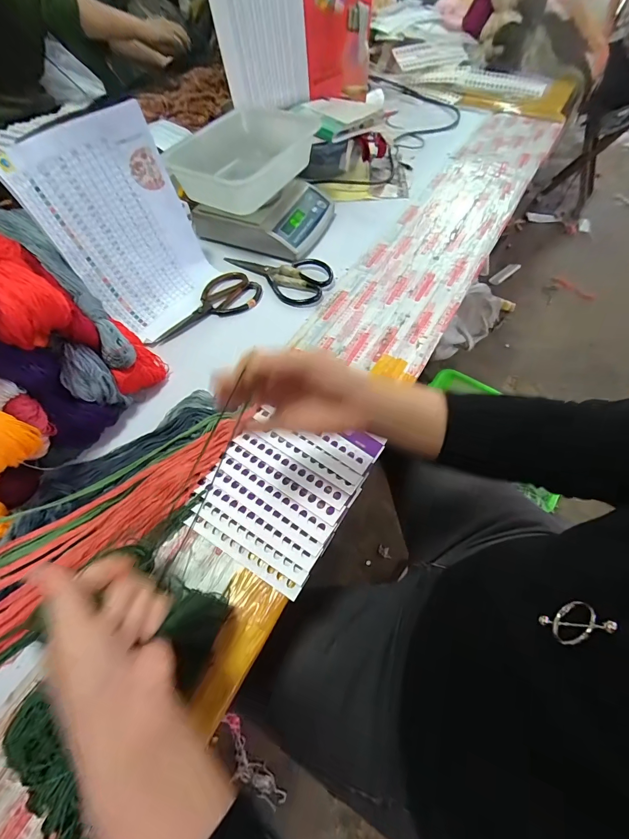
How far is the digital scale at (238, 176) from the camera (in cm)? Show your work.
Edge pixels: (162, 155), (310, 155)
Physical span across the line of sight ≈ 29.9 cm
Span in pixels = 310 - 162 = 148 px
Focal length ≈ 350 px
Depth = focal length * physical span / span in pixels = 350 * 29.9 / 148 = 70.7 cm
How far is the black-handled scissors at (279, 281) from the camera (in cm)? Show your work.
Edge pixels: (230, 263), (326, 264)
Physical span across the line of sight ≈ 17.9 cm
Span in pixels = sqrt((326 - 230)^2 + (264 - 263)^2) = 96 px
Depth = focal length * physical span / span in pixels = 350 * 17.9 / 96 = 65.3 cm
